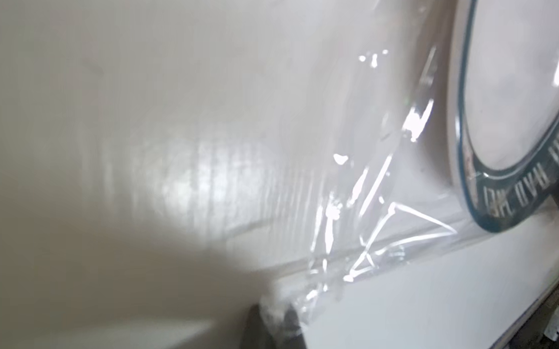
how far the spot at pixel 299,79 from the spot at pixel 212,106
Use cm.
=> 2.0 cm
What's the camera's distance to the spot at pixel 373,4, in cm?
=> 7.2 cm
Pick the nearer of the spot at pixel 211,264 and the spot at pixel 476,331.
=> the spot at pixel 211,264
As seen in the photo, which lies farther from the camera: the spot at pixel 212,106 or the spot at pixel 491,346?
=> the spot at pixel 491,346
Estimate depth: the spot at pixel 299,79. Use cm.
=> 7.0 cm
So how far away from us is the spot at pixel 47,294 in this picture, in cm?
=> 6.3 cm
